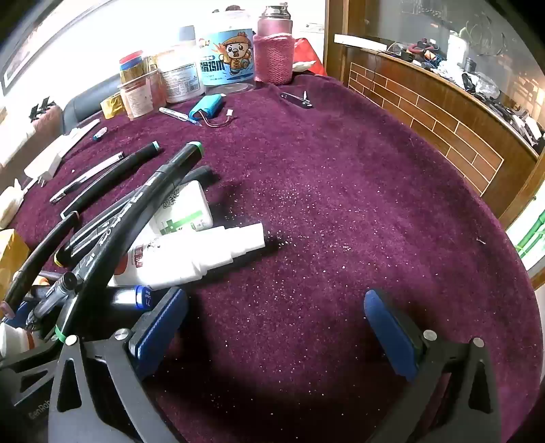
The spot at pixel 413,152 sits 13.8 cm from the camera.
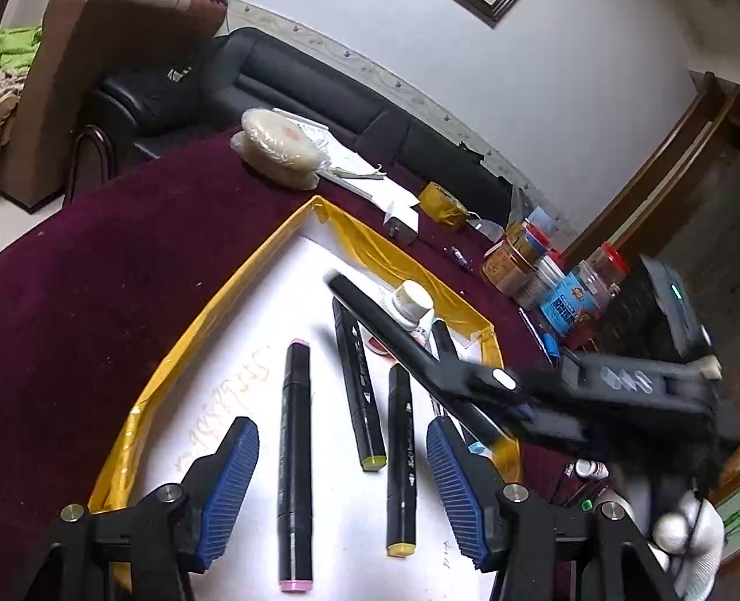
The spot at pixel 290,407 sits 17.3 cm from the camera.
